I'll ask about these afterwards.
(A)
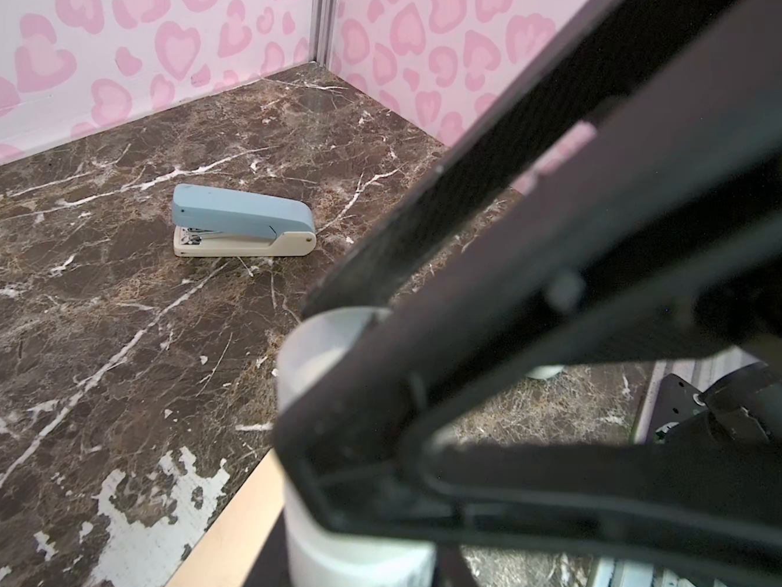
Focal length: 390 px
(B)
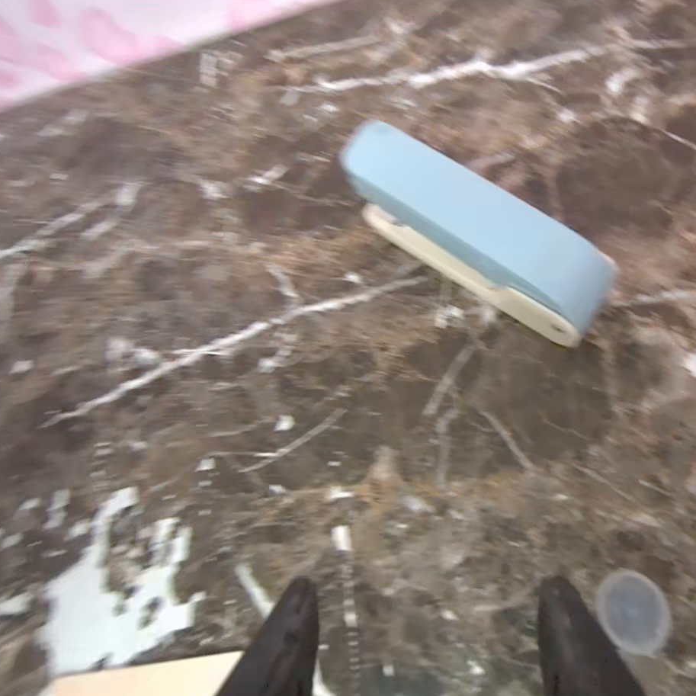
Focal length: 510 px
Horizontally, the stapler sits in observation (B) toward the right.
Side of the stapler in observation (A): left.
